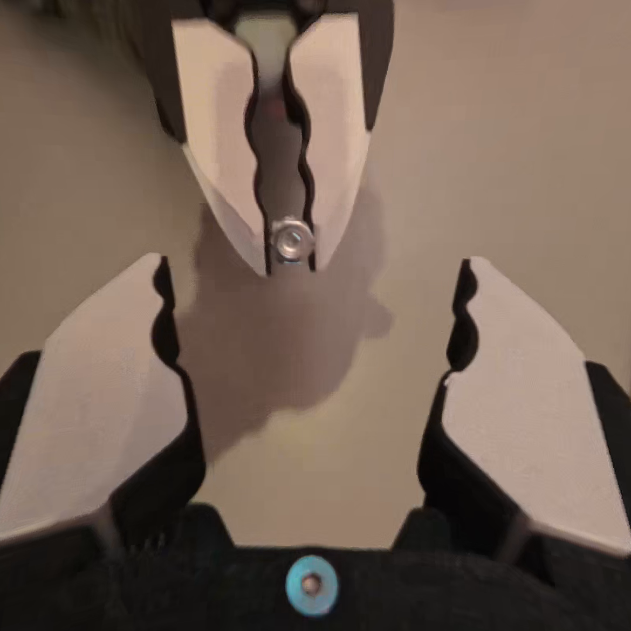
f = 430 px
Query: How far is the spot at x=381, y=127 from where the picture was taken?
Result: ~0.299 m
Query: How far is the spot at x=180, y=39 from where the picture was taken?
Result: ~0.146 m
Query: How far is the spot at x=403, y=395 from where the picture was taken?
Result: ~0.318 m
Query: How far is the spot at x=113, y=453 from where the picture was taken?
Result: ~0.069 m
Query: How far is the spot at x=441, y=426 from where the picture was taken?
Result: ~0.074 m
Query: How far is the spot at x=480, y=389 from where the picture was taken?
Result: ~0.081 m
